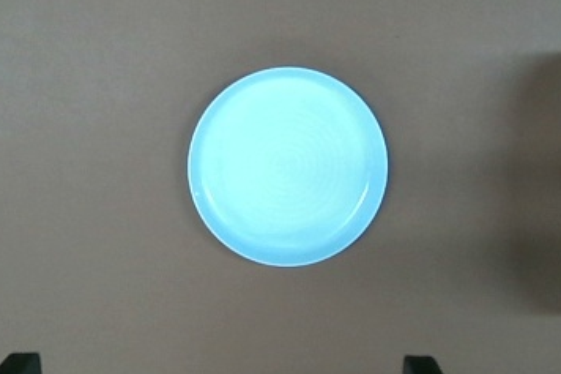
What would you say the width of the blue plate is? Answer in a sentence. The physical width of the blue plate comes out to 18.5 cm.
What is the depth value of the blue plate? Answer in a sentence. The camera sees the blue plate at a depth of 58.0 cm.
